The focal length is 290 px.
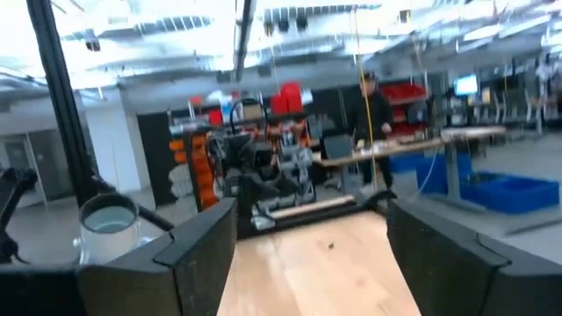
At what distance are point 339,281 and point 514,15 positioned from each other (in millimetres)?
6450

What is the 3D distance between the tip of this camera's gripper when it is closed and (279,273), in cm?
48.9

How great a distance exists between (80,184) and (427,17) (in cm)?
564.8

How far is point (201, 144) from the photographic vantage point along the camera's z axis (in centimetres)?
259.5

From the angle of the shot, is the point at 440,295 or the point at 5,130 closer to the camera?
the point at 440,295

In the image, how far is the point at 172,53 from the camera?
14.799 feet

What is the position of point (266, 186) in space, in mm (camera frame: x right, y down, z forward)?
(-31, 51, 545)

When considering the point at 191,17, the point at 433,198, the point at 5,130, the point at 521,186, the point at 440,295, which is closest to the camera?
the point at 440,295

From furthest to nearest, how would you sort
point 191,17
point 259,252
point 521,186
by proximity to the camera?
1. point 191,17
2. point 521,186
3. point 259,252

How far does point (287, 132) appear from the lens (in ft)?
7.743

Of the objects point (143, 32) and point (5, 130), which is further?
point (5, 130)

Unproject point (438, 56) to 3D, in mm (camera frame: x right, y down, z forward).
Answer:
(2834, -1871, 5130)

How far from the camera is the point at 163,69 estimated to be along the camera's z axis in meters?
4.824

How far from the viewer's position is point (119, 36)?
3.908 meters

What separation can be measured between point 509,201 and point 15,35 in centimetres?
587.4

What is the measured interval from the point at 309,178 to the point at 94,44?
3.736m

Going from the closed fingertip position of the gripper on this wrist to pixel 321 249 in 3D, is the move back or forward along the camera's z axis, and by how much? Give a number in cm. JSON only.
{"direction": "forward", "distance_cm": 51.3}

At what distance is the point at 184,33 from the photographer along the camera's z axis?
160.67 inches

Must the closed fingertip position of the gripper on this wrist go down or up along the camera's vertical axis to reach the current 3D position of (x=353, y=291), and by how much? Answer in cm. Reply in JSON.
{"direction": "down", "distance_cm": 19.5}

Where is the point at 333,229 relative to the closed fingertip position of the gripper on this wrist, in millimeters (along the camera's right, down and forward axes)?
(118, 159, 612)

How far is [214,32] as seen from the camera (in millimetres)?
4143

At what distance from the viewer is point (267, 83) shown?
16.492 feet

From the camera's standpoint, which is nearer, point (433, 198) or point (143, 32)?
point (433, 198)

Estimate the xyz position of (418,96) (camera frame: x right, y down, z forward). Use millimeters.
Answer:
(2004, -924, 4178)

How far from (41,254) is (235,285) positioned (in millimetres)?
3556

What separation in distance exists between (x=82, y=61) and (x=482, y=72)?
6.699 metres

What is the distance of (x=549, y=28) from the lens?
5.028m
